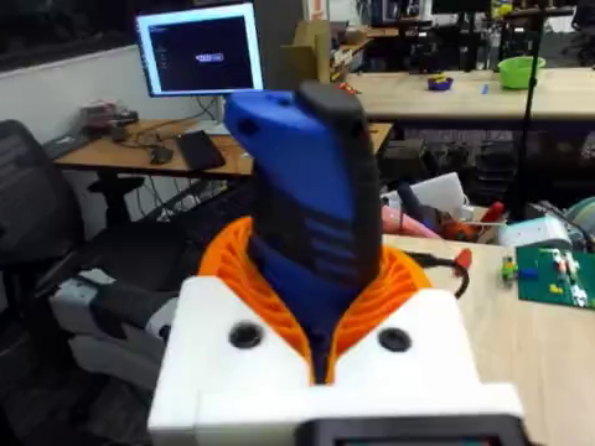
Operator: Which one's nearer, the lit monitor @ x=202, y=53 or the green bowl @ x=520, y=69? Use a full sentence.
Robot: Looking at the lit monitor @ x=202, y=53 and the green bowl @ x=520, y=69, the camera sits closer to the lit monitor.
Operator: which of the point at x=579, y=171 and the point at x=84, y=84 does the camera see from farther away
Use a full sentence.
Robot: Of the point at x=579, y=171 and the point at x=84, y=84, the camera is farther from the point at x=84, y=84.
Operator: Depth check: is the point at x=129, y=99 in front of the point at x=148, y=43 from the camera's point of view?
Robot: No.
Operator: how much farther is the point at x=130, y=98 compared to the point at x=546, y=81
Give it in cm. Use a full sentence.
Robot: In this image, the point at x=130, y=98 is behind the point at x=546, y=81 by roughly 38 cm.
